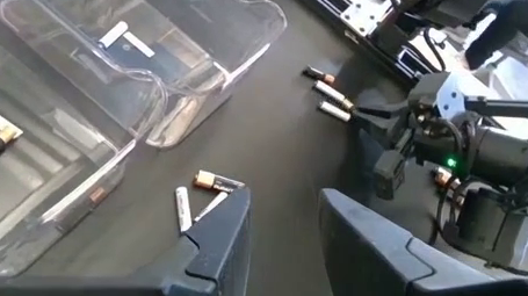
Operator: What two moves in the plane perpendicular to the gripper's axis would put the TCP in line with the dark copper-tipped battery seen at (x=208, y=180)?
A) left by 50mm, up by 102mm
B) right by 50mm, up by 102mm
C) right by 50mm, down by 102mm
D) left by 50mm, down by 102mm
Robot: D) left by 50mm, down by 102mm
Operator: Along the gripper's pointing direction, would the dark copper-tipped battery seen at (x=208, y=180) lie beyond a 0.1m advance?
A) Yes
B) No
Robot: A) Yes
